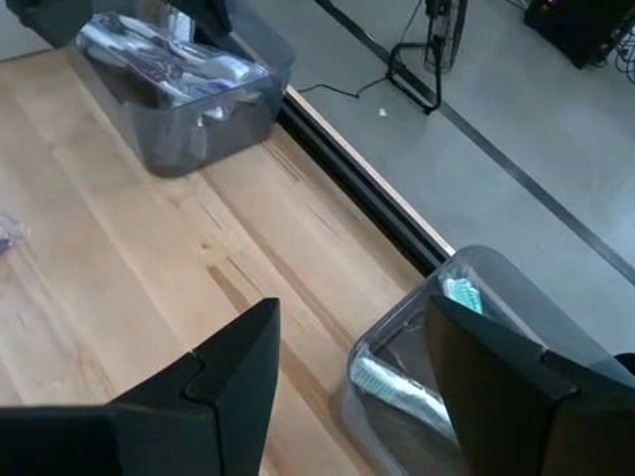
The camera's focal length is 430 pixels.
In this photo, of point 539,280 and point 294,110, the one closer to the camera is point 294,110.
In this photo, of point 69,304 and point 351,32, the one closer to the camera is point 69,304.
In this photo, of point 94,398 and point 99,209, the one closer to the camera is point 94,398.
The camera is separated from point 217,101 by 31.2 cm.
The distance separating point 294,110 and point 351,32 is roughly 188.5 cm.
